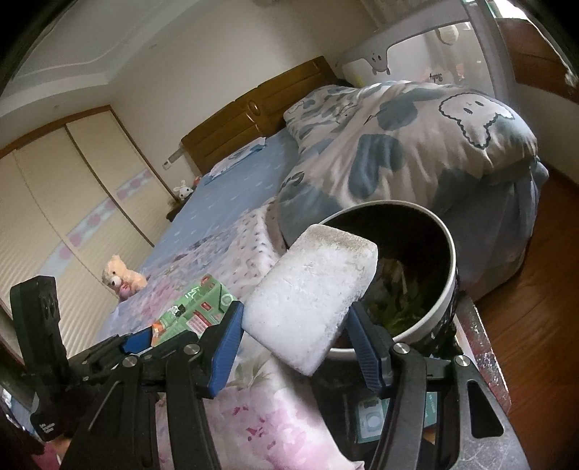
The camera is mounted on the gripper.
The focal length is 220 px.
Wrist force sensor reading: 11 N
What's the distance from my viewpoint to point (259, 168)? Roughly 124.5 cm.
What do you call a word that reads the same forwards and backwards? A palindrome
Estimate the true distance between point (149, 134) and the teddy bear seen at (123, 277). Roughly 231.0 cm.
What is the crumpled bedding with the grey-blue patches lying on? It is lying on the bed.
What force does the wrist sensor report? 11 N
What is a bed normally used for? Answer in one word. Sleeping
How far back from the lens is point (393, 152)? Roughly 32.0 cm.
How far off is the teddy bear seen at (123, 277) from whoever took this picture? Roughly 66.5 cm.
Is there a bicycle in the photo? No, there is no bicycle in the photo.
